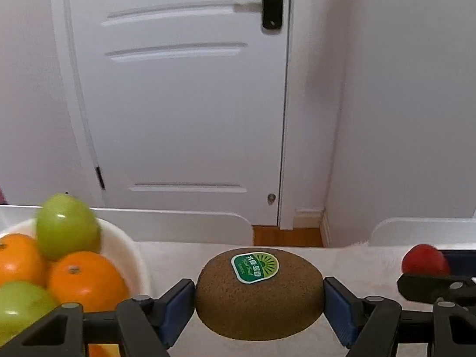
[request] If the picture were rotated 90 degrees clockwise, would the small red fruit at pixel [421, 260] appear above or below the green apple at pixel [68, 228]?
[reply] below
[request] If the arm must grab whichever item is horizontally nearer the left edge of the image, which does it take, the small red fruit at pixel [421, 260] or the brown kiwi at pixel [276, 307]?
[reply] the brown kiwi
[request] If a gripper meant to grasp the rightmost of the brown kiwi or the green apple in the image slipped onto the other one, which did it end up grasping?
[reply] the green apple
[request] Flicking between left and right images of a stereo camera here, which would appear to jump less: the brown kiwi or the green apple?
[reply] the green apple
